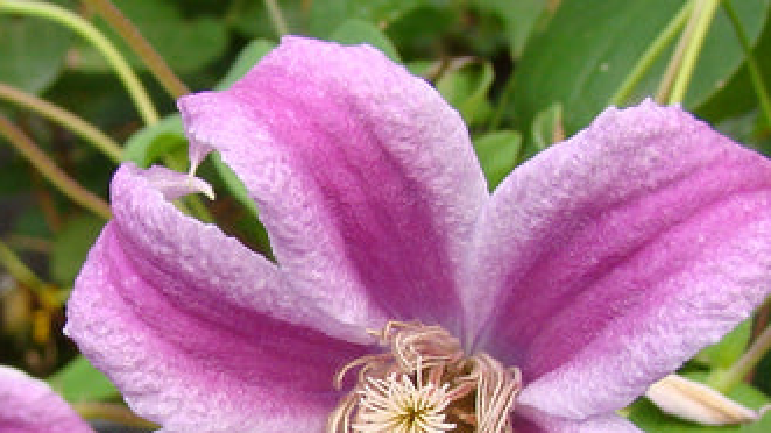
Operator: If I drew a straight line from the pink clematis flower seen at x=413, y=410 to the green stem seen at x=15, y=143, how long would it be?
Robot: around 0.09 meters
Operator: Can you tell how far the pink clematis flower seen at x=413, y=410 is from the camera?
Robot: around 0.20 meters
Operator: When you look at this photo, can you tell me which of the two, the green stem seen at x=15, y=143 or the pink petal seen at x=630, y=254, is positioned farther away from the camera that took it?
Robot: the green stem
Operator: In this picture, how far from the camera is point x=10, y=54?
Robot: around 0.33 meters
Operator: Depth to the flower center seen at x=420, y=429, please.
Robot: around 0.20 meters
